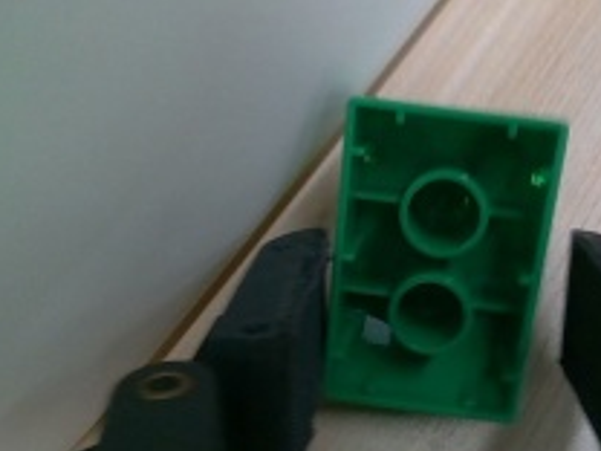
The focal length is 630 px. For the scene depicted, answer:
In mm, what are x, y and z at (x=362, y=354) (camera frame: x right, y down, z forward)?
(9, 19, 92)

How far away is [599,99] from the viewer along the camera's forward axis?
0.125m

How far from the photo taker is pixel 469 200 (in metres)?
0.087

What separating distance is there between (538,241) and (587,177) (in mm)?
44

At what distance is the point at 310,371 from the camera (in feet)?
0.272

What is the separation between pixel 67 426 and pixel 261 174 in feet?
0.188

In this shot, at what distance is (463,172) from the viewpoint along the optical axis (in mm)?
88

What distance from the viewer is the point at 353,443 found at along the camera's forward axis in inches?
4.10

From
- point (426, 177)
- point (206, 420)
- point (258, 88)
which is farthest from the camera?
point (258, 88)

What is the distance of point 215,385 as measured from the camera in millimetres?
70

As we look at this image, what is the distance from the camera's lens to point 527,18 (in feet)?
0.447

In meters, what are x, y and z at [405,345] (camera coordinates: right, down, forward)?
(0.015, 0.017, 0.086)

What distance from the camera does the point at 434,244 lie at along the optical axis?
0.087 meters

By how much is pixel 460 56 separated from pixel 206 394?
0.318 feet

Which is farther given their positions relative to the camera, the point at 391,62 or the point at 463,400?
the point at 391,62

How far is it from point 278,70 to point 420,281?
2.30 inches

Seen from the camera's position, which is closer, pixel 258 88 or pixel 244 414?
pixel 244 414

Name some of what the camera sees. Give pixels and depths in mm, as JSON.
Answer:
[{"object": "green block", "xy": [446, 278], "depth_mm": 86}]
